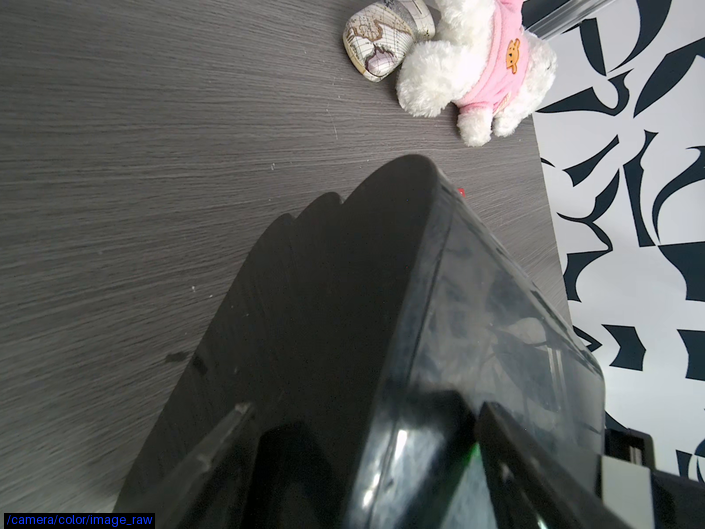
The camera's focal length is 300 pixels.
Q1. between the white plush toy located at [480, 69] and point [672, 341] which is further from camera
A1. point [672, 341]

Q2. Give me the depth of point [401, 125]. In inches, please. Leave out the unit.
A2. 14.3

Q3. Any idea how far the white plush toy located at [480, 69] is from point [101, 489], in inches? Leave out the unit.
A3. 19.8

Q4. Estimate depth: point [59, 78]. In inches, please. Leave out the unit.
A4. 7.1

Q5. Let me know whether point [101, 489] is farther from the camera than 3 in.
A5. Yes.

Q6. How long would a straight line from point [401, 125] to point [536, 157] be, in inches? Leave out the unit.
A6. 17.3

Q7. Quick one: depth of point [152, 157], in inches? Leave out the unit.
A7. 8.0

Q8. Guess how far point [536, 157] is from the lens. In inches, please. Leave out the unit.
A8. 24.8

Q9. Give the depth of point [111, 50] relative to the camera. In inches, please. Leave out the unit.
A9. 7.7

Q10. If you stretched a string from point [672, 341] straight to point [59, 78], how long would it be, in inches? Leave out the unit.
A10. 38.7

